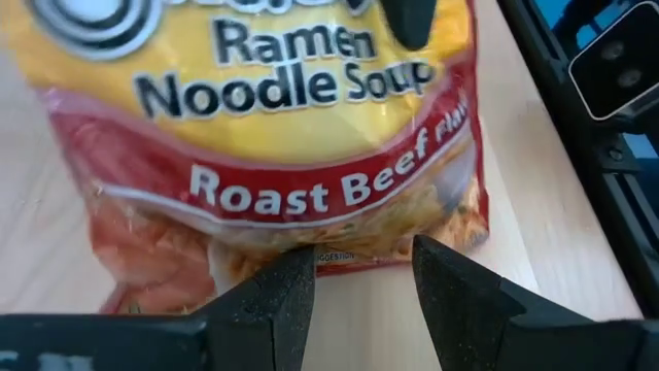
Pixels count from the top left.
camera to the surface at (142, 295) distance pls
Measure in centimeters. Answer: Depth: 10.0 centimeters.
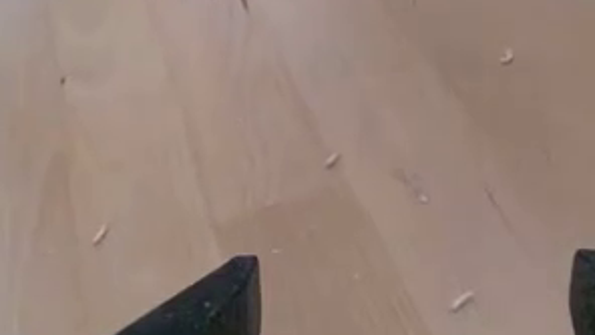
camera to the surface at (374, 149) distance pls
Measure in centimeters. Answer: Depth: 22.1 centimeters.
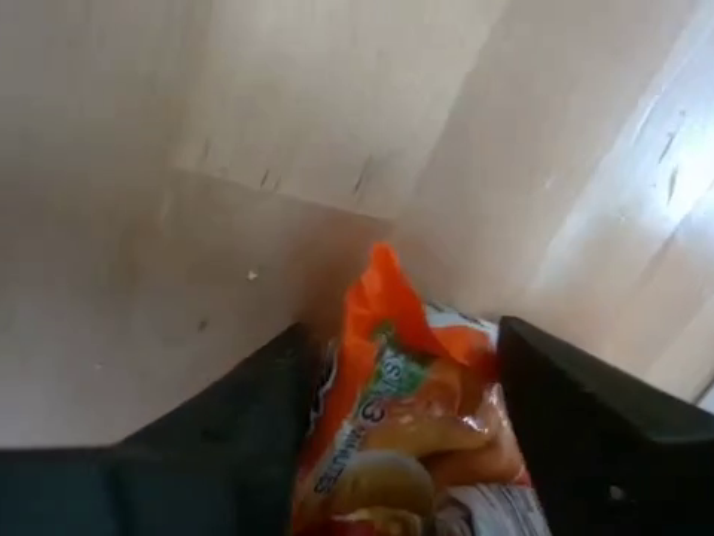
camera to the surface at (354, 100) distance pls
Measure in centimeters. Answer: Depth: 8.3 centimeters.
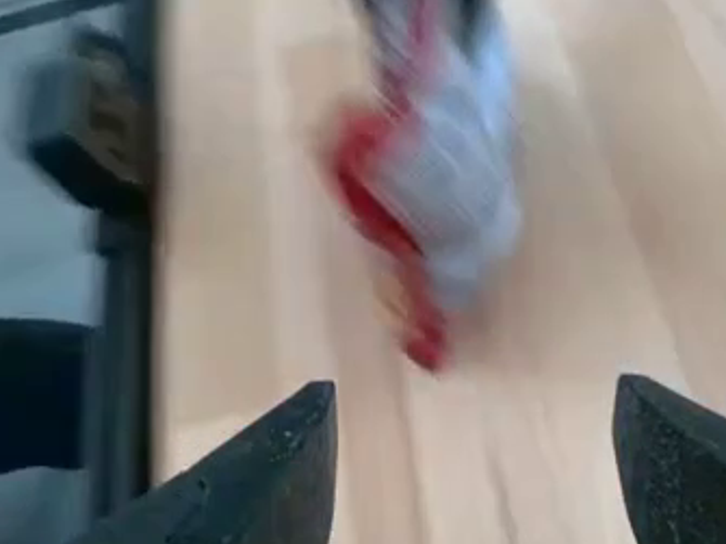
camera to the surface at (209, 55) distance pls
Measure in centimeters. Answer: Depth: 36.5 centimeters.
